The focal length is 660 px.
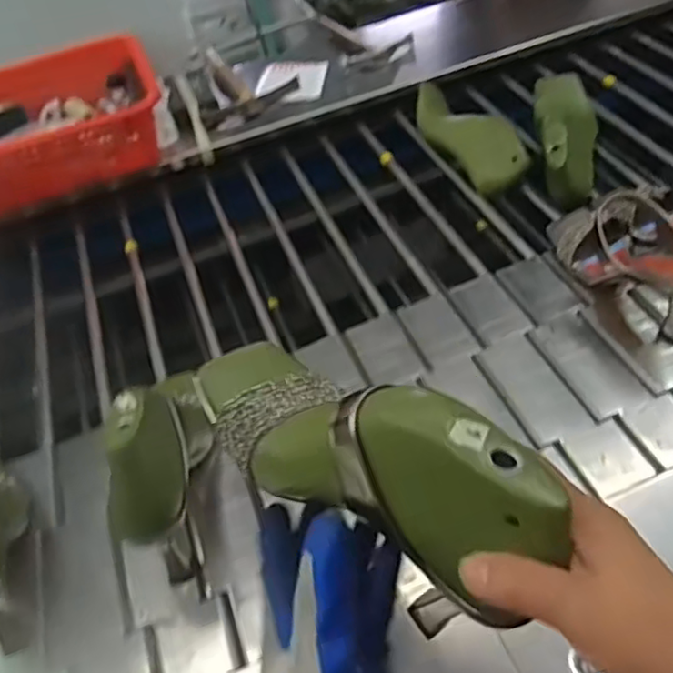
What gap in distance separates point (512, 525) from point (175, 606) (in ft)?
1.27

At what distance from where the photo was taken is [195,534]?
0.60 metres

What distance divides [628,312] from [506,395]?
0.598ft

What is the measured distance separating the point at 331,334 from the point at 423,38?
163.6 cm

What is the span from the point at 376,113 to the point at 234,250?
36.5 centimetres

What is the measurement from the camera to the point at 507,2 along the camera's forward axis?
1647 mm

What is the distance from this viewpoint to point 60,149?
35.51 inches

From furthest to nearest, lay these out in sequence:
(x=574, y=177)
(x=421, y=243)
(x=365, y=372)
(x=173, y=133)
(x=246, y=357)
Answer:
(x=421, y=243), (x=173, y=133), (x=574, y=177), (x=365, y=372), (x=246, y=357)

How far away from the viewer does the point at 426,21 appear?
78.84 inches

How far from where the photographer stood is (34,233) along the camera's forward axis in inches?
37.81

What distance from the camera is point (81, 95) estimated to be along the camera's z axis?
3.607 ft

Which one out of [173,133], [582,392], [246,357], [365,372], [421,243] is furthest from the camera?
[421,243]

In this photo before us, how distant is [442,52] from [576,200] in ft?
4.60

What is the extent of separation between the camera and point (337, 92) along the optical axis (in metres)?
1.07

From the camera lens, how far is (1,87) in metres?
1.05

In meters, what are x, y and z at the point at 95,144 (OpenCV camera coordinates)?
(-0.334, -0.268, 0.919)

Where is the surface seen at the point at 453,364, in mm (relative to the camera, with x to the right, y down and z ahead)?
(123, 29, 689)

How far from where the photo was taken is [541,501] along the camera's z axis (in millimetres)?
272

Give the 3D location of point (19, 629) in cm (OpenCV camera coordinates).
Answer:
(-27.2, 25.2, 58.1)

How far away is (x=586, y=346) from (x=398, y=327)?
20.0cm

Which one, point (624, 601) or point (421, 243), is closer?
point (624, 601)

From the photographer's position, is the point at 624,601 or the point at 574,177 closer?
the point at 624,601

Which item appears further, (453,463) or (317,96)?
(317,96)
